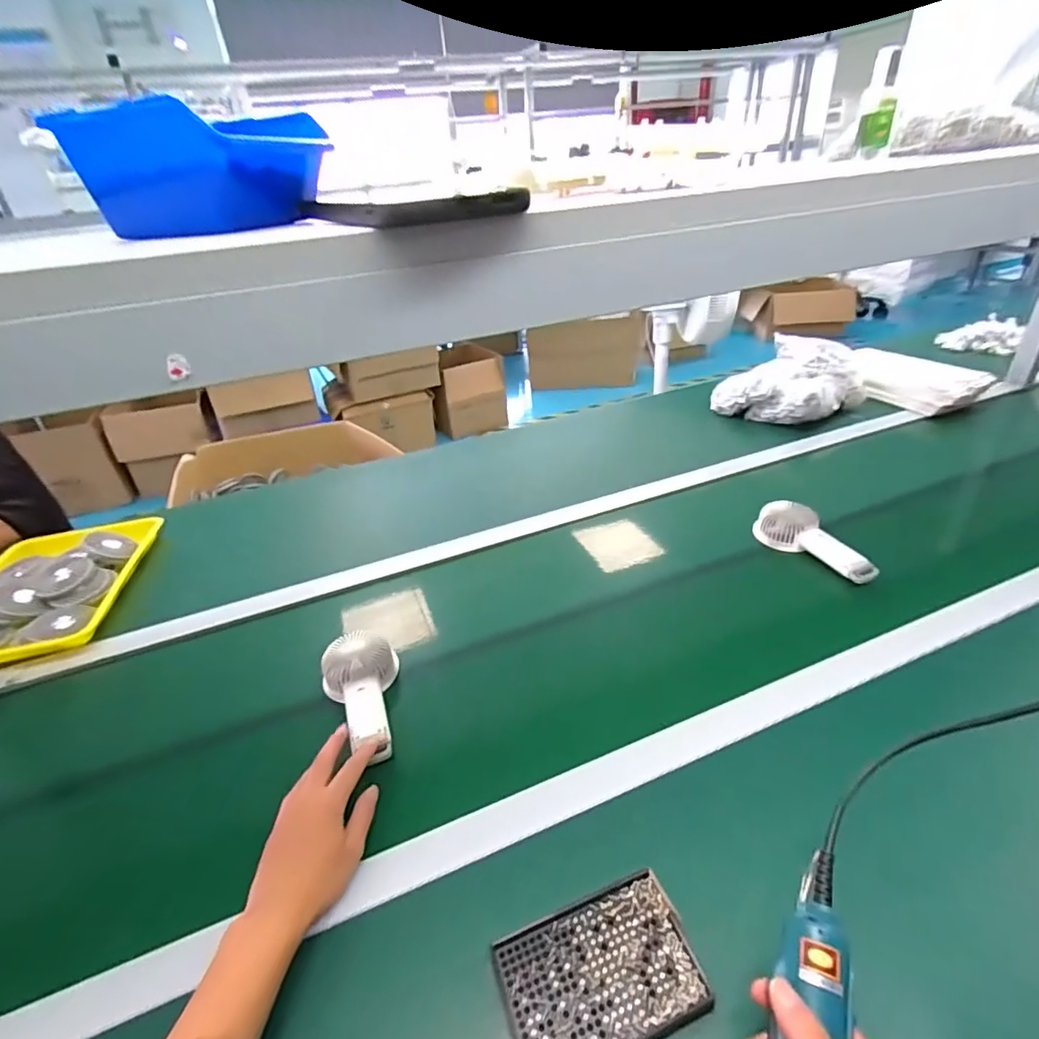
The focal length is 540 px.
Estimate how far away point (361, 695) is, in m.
0.615
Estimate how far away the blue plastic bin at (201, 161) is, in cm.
33.2
